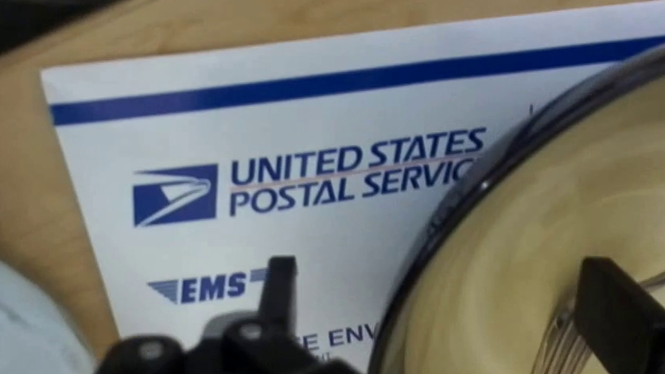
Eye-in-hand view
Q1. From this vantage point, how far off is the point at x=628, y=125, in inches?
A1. approximately 7.3 in

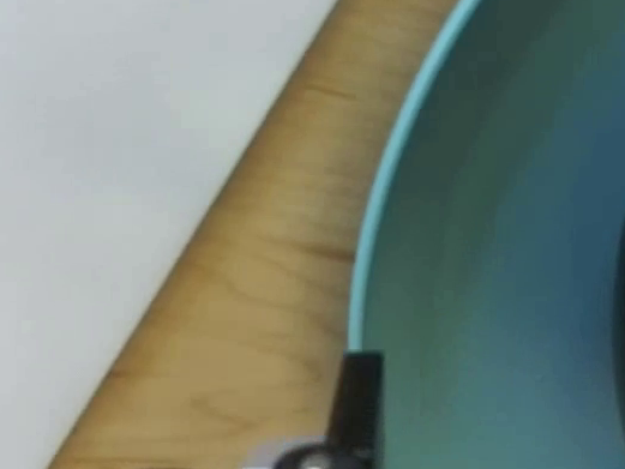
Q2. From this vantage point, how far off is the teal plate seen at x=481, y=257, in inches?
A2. approximately 8.6 in

